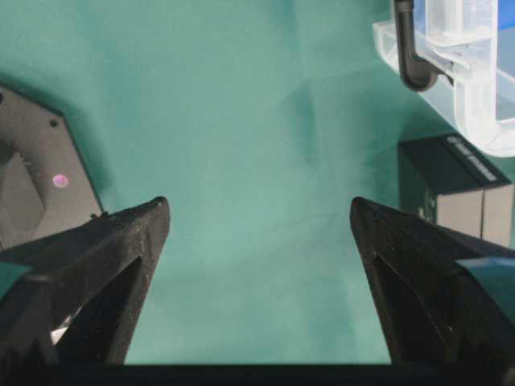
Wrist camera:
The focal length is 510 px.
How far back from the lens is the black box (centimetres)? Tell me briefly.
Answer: About 35.1 cm.
